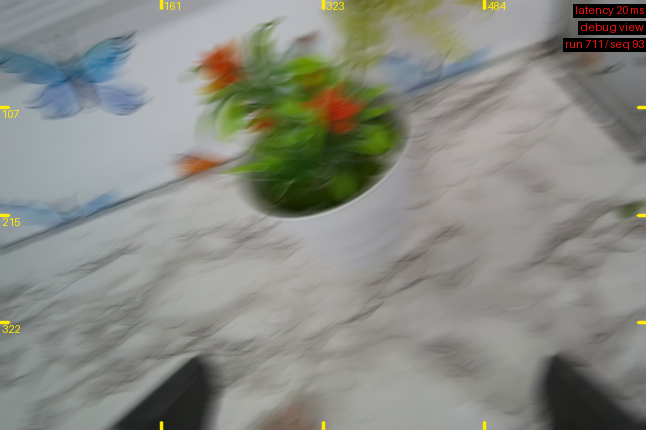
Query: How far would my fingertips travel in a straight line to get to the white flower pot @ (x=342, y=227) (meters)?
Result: 0.134 m
